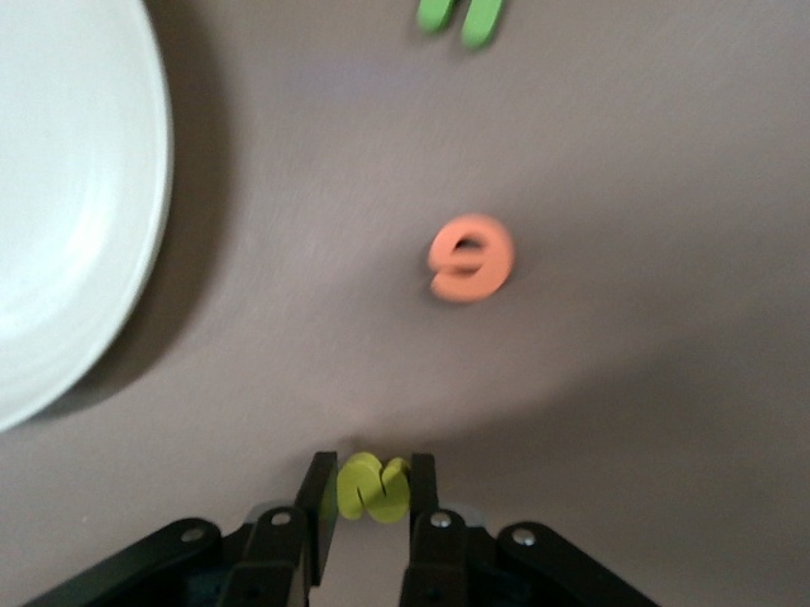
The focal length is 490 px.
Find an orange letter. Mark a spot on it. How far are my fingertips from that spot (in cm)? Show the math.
Where the fingertips would meet: pixel (375, 483), depth: about 16.4 cm
Orange letter: pixel (471, 272), depth: about 15.8 cm
Forward = object depth - fingertip depth = 15.8 - 16.4 = -0.6 cm
Right of the fingertips: about 3.1 cm
Down from the fingertips: about -7.0 cm
Distance = sqrt(forward^2 + right^2 + down^2) = sqrt((-0.6)^2 + 3.1^2 + (-7.0)^2) = 7.7 cm
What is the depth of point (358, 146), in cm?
16.3
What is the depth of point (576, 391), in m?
0.165
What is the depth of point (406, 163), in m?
0.162
